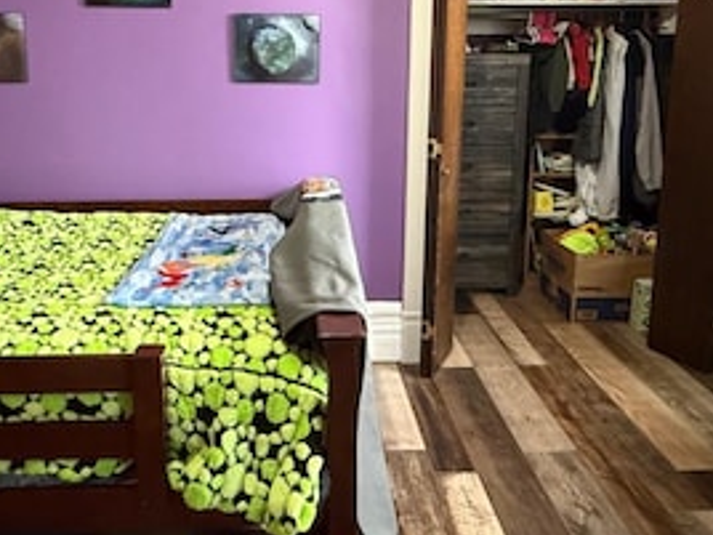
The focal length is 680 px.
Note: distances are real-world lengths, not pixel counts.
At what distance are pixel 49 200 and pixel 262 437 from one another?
64.9 inches

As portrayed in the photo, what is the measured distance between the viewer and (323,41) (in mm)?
2606

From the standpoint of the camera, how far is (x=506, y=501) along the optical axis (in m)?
2.21

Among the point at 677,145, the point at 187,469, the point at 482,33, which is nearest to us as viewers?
the point at 187,469

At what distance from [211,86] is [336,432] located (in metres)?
1.61

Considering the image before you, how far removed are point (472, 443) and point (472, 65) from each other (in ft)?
6.06

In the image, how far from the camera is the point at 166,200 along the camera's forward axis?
2695 millimetres

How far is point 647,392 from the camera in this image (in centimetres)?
285

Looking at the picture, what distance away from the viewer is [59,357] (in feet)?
4.62

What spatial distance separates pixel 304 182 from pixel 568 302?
1.63 meters

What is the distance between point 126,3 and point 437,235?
153cm

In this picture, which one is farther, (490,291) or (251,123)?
(490,291)

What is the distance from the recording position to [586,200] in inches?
146

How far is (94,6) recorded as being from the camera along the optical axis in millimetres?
2455

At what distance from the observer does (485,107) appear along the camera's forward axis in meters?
3.50

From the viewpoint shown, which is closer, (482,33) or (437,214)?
(437,214)

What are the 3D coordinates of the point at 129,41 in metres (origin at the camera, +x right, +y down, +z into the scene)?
(-0.90, -0.90, 2.52)

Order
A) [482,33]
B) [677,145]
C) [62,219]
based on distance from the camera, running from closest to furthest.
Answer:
1. [62,219]
2. [677,145]
3. [482,33]

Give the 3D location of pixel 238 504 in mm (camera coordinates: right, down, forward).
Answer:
(-264, 489, 1558)

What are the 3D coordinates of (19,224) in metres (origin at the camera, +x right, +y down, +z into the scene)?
(-1.22, -0.16, 2.38)

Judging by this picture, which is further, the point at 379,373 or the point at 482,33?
the point at 482,33

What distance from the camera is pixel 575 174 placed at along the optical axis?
3773 mm

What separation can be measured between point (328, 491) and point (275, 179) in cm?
148
